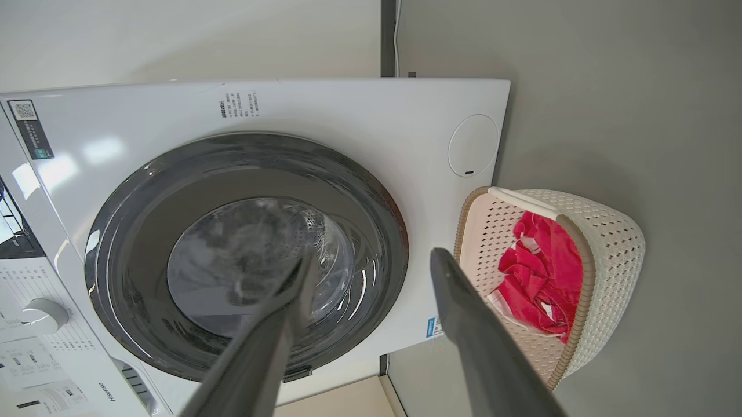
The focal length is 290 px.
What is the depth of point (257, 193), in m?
0.405
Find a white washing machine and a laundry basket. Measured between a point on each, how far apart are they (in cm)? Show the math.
White washing machine: at (145, 167), depth ~ 35.1 cm
Laundry basket: at (604, 232), depth ~ 32.0 cm
Gap in the image plane ~ 55.2 cm
Depth gap = 35.1 - 32.0 = 3.1 cm
Total distance = sqrt(gap in the image plane**2 + depth gap**2) = sqrt(55.2**2 + 3.1**2) = 55.3 cm
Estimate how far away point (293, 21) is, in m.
0.769
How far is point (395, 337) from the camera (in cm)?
69.0
